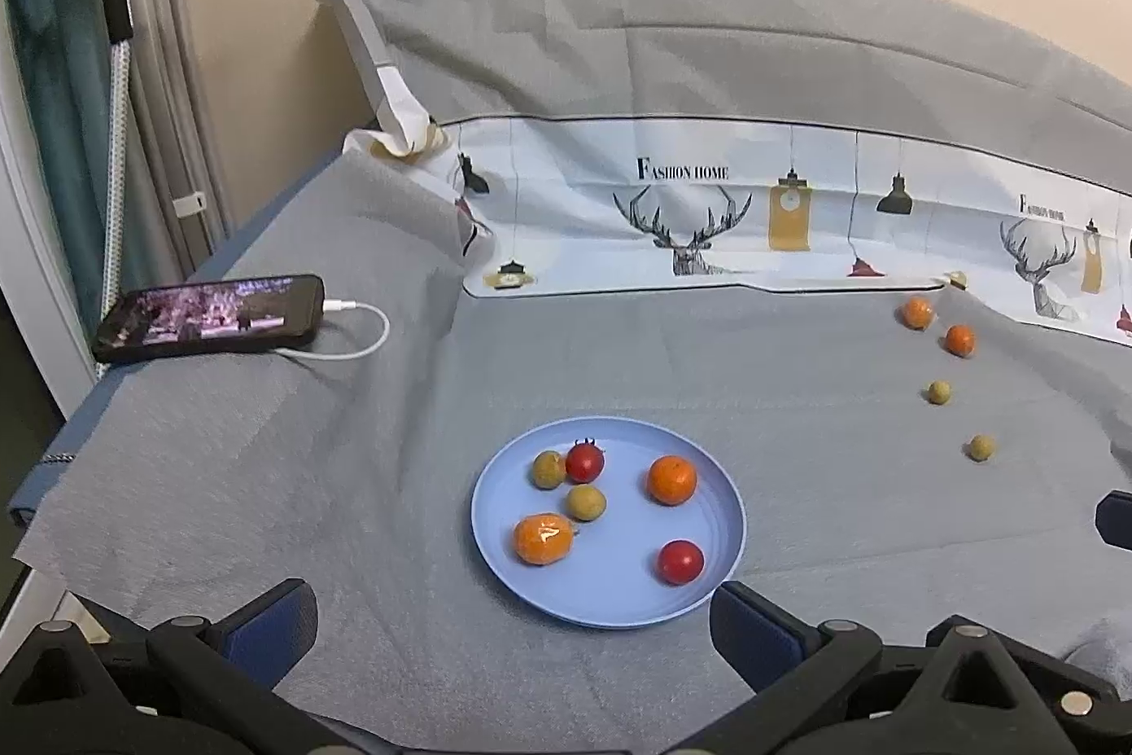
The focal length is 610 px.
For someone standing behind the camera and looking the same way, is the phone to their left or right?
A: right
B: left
B
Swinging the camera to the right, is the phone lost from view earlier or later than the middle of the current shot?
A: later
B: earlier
B
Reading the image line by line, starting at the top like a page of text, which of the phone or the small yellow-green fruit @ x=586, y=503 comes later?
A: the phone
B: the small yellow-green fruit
B
